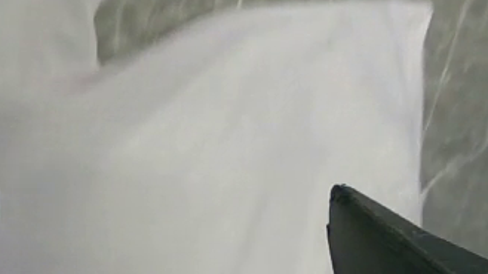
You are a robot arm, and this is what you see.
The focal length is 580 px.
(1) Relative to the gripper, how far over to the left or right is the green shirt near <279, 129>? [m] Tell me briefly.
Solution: The camera can't see the green shirt from here.
